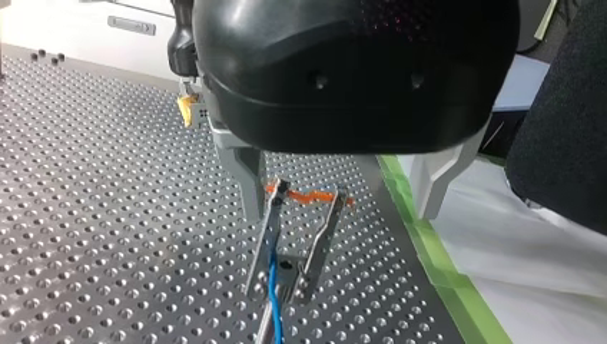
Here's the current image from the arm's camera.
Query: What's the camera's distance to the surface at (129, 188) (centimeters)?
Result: 44.4cm
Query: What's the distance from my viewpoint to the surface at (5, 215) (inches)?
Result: 14.2in
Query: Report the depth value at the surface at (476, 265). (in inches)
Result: 19.6in
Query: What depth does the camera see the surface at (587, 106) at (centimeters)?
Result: 71.0cm
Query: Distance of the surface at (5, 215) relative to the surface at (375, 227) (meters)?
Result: 0.362m
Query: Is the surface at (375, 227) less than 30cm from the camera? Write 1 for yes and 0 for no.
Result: 0
